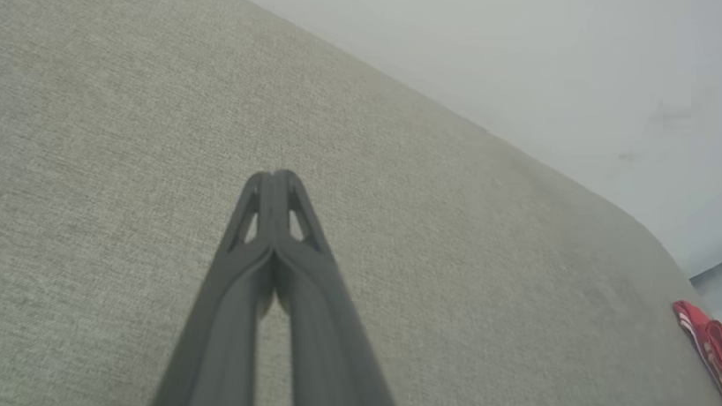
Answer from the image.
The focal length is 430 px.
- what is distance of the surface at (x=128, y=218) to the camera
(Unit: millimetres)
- Roughly 188 millimetres from the viewpoint.
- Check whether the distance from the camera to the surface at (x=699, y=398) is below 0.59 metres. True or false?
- True.
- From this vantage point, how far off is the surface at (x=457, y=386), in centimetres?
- 25.8 centimetres from the camera.
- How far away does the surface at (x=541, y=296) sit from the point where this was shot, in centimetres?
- About 35.8 centimetres.
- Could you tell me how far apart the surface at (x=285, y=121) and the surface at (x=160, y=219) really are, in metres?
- Roughly 0.127 metres.
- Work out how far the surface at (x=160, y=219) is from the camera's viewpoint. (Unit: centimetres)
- Somewhere near 19.8 centimetres.
